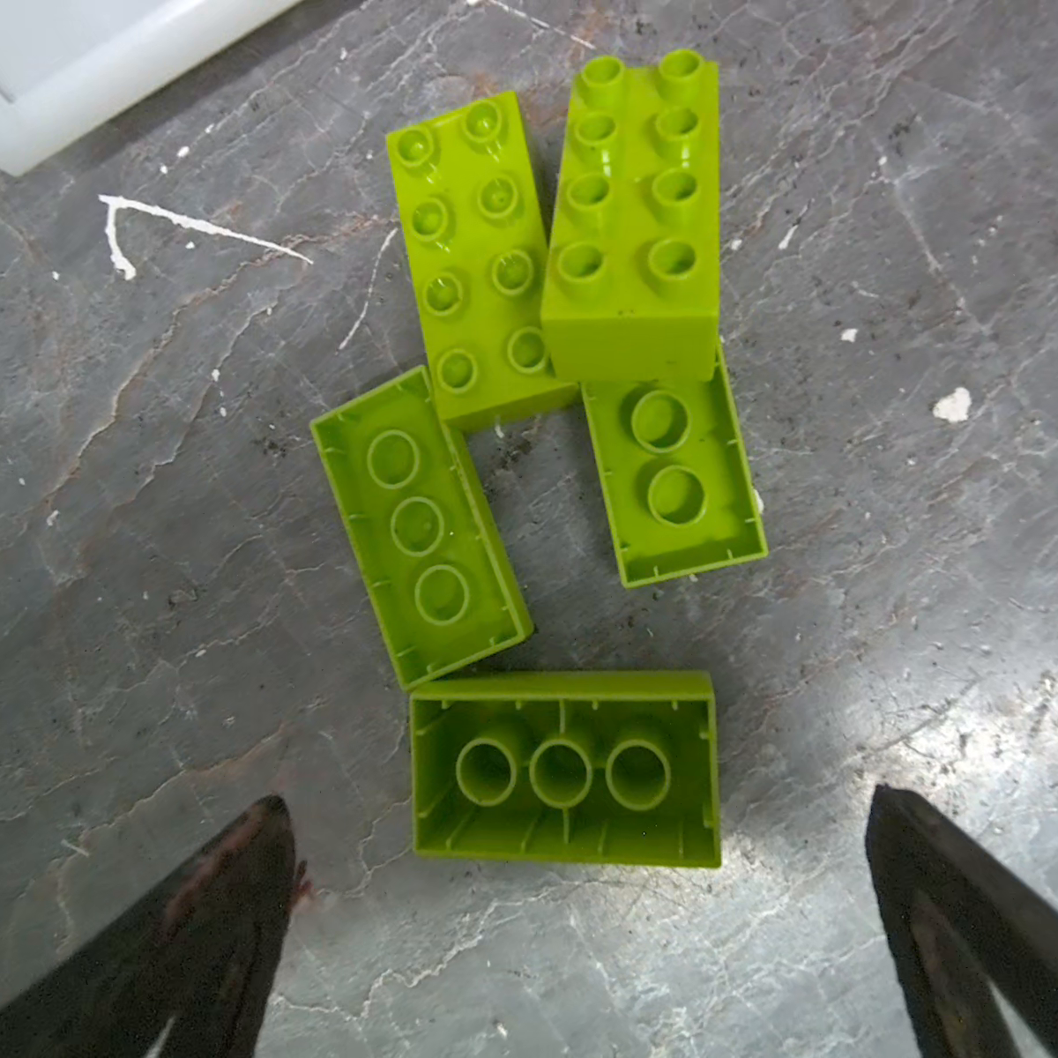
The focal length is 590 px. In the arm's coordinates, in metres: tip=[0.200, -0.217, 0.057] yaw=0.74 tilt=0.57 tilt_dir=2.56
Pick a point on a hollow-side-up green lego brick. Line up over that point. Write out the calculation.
Hollow-side-up green lego brick: at (562, 765)
Where the gripper would land: (603, 780)
Error right in the picture ≈ -0.009 m
Error up in the picture ≈ 0.001 m
Picture right, in the arm's axes = (cos(yaw), sin(yaw)) = (cos(0.74), sin(0.74)) = (0.738, 0.674)
Picture up, in the arm's axes = (-sin(yaw), cos(yaw)) = (-0.674, 0.738)
Move = error right · picture right + error up · picture up = -0.009 · (0.738, 0.674) + 0.001 · (-0.674, 0.738) = (-0.007, -0.005) m
New position = tip + move = (0.200, -0.217) + (-0.007, -0.005) = (0.193, -0.222) m
Distance to move = √((-0.007)² + (-0.005)²) = 0.009 m
Lined up before moving (within 0.02 m)? 0.009 < 0.02, so yes
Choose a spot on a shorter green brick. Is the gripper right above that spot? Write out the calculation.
Shorter green brick: at (680, 497)
Where the gripper would land: (603, 780)
Error right in the picture ≈ 0.017 m
Error up in the picture ≈ 0.055 m
Picture right, in the arm's axes = (cos(yaw), sin(yaw)) = (cos(0.74), sin(0.74)) = (0.738, 0.674)
Picture up, in the arm's axes = (-sin(yaw), cos(yaw)) = (-0.674, 0.738)
Move = error right · picture right + error up · picture up = 0.017 · (0.738, 0.674) + 0.055 · (-0.674, 0.738) = (-0.025, 0.052) m
New position = tip + move = (0.200, -0.217) + (-0.025, 0.052) = (0.175, -0.165) m
Distance to move = √((-0.025)² + 0.052²) = 0.058 m
Lined up (within 0.02 m)? 0.058 ≥ 0.02, so no
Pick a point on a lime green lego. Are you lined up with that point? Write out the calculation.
Lime green lego: at (398, 460)
Where the gripper would land: (603, 780)
Error right in the picture ≈ -0.050 m
Error up in the picture ≈ 0.064 m
Picture right, in the arm's axes = (cos(yaw), sin(yaw)) = (cos(0.74), sin(0.74)) = (0.738, 0.674)
Picture up, in the arm's axes = (-sin(yaw), cos(yaw)) = (-0.674, 0.738)
Move = error right · picture right + error up · picture up = -0.050 · (0.738, 0.674) + 0.064 · (-0.674, 0.738) = (-0.080, 0.014) m
New position = tip + move = (0.200, -0.217) + (-0.080, 0.014) = (0.120, -0.203) m
Distance to move = √((-0.080)² + 0.014²) = 0.081 m
Lined up (within 0.02 m)? 0.081 ≥ 0.02, so no
